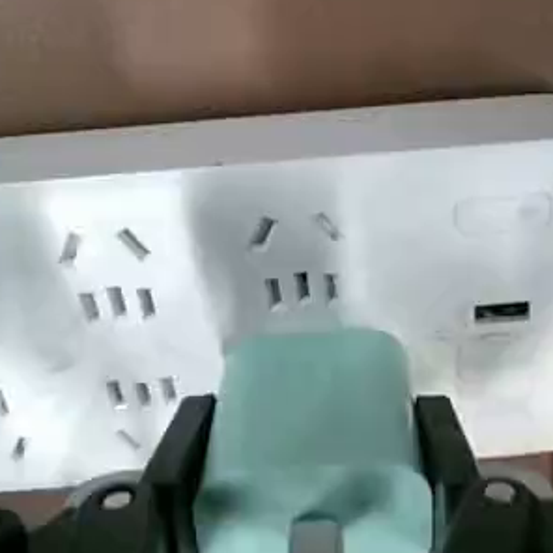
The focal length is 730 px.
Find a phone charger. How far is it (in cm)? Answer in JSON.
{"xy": [312, 466], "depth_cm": 12.5}
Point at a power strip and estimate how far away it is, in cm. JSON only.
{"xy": [195, 225], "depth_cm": 15.1}
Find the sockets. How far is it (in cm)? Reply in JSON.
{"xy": [131, 303], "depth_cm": 15.9}
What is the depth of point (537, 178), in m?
0.149
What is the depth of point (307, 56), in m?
0.165
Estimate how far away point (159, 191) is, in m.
0.148
